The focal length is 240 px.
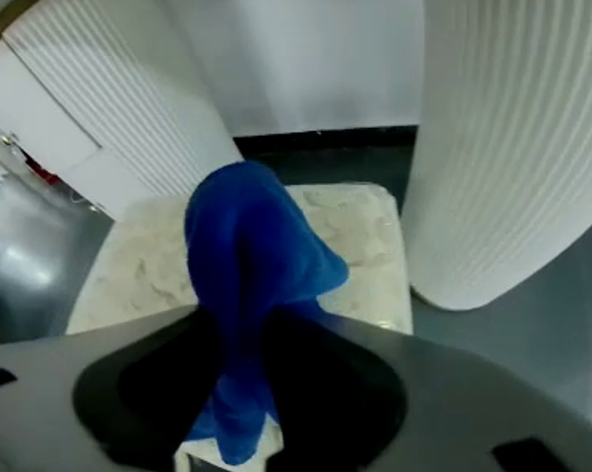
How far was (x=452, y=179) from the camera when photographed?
0.958ft

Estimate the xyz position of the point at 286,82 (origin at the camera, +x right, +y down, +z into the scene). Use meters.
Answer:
(-0.012, -0.432, 0.597)

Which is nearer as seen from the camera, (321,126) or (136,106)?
(136,106)

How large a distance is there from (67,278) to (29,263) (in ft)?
1.593

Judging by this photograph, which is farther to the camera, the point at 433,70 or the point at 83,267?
the point at 83,267

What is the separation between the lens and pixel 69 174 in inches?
12.49

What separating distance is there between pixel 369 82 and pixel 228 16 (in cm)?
41.0

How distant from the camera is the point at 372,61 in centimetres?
51.3

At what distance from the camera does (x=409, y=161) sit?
2.389 ft

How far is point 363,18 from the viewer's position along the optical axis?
41.9 cm

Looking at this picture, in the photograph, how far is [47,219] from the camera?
40.40 inches

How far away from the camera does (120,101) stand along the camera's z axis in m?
0.261

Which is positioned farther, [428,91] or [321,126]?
[321,126]

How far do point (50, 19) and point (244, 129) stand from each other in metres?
0.678

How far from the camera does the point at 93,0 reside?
0.149 metres

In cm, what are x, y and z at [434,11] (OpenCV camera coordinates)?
(16.0, -21.7, 17.5)

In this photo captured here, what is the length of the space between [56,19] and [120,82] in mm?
129

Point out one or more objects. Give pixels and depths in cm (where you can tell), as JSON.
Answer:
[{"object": "cloth", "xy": [249, 236], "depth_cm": 9.6}, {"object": "seat", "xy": [367, 230], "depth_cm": 21.1}, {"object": "fluted white pedestal", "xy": [543, 32]}]
